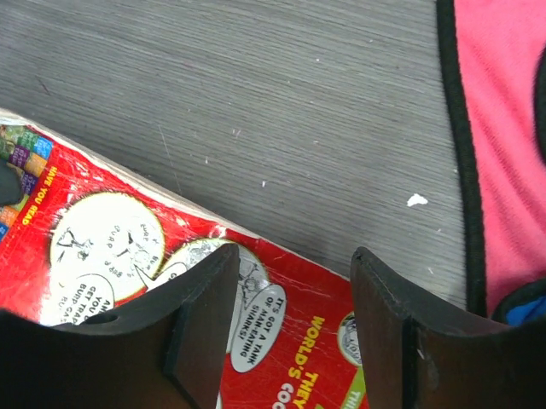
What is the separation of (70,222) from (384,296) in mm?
127

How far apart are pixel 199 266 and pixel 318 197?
9.8cm

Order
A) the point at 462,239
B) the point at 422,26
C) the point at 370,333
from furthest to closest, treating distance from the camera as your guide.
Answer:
the point at 422,26 > the point at 462,239 > the point at 370,333

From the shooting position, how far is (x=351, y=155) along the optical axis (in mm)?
201

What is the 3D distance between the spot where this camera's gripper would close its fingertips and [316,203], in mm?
56

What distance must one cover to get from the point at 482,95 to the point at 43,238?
22.2cm

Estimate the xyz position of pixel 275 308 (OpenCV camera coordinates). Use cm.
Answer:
(0.1, 4.1, 14.6)

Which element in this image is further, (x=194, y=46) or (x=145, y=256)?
(x=194, y=46)

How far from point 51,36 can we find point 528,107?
0.279 meters

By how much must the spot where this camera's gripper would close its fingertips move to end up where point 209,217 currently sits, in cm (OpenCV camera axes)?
(-3.4, -1.5, 0.3)

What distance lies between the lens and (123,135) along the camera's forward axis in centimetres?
21.7

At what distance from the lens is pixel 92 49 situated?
8.98 inches

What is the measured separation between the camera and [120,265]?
0.499 ft

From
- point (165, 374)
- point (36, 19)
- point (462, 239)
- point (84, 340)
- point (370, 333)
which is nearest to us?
point (84, 340)

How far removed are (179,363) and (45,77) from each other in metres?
0.218

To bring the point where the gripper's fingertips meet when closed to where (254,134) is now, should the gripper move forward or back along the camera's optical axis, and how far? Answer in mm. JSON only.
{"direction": "forward", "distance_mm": 60}

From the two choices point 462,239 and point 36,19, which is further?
point 36,19

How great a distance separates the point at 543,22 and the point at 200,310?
0.764ft

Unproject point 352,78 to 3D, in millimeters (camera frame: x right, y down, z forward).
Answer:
(46, -72, 208)

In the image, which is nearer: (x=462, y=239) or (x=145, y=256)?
(x=145, y=256)

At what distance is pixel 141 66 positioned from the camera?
0.223 metres

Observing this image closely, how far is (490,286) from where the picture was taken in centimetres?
17.8

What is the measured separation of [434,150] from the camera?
197mm

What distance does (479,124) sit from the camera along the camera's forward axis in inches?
7.56

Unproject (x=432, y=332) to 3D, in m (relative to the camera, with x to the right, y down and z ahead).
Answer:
(0.027, 0.022, 0.060)

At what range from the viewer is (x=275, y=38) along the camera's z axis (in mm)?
217

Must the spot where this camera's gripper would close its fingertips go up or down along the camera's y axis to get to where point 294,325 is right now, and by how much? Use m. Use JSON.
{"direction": "down", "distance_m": 0.028}
